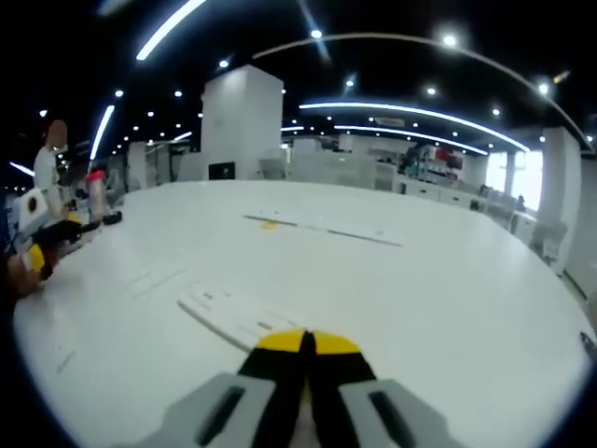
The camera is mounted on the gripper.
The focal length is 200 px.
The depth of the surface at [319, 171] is 1.0 m.
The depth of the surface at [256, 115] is 2.6 m.
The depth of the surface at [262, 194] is 0.6 m.
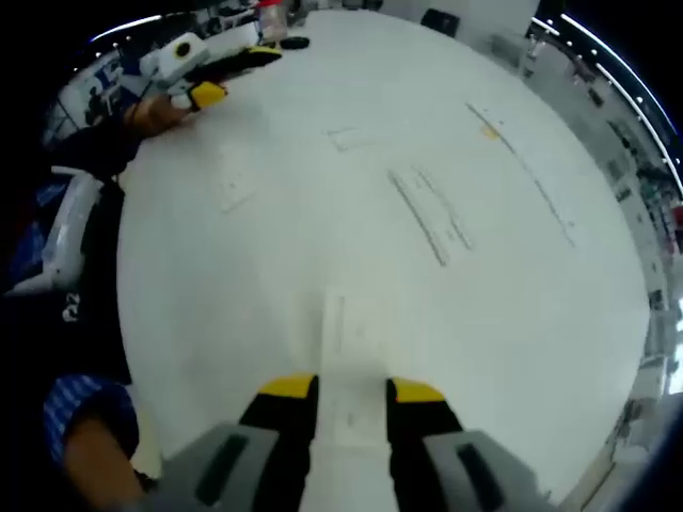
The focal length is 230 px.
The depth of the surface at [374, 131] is 0.2 m.
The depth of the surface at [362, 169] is 0.2 m.
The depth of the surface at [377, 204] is 0.2 m.
